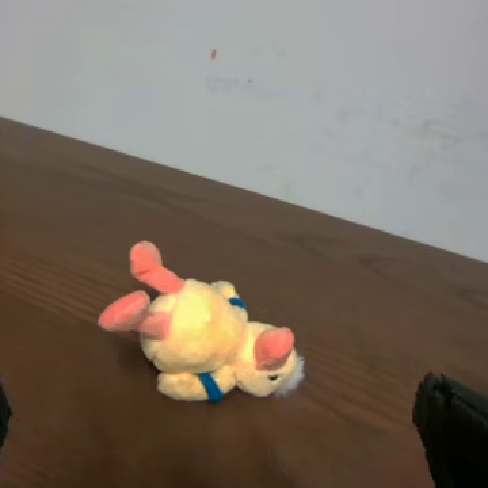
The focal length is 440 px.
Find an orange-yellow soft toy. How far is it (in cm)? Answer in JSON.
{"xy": [214, 353], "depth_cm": 28.2}
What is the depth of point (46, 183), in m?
0.536
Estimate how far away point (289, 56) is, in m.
0.531
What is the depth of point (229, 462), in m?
0.268
